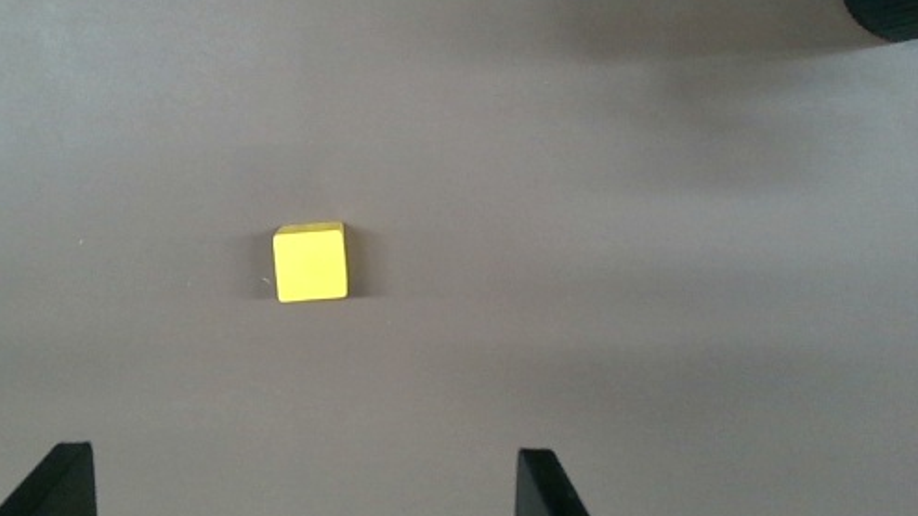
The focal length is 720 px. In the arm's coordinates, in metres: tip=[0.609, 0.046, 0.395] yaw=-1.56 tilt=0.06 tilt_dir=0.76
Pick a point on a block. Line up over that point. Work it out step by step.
Block: pixel (307, 249)
Going straight down, the gripper lands at: (361, 243)
Offset right in the image ≈ -0.037 m
Offset up in the image ≈ 0.002 m
Image right, in the arm's axes = (cos(yaw), sin(yaw)) = (cos(-1.56), sin(-1.56)) = (0.011, -1.000)
Image up, in the arm's axes = (-sin(yaw), cos(yaw)) = (1.000, 0.011)
Move = offset right × image right + offset up × image up = -0.037 × (0.011, -1.000) + 0.002 × (1.000, 0.011) = (0.002, 0.037) m
Target = tip + move = (0.609, 0.046) + (0.002, 0.037) = (0.611, 0.083) m
Length of the move = √(0.002² + 0.037²) = 0.037 m
Lined up before moving (within 0.02 m)? 0.037 ≥ 0.02, so no
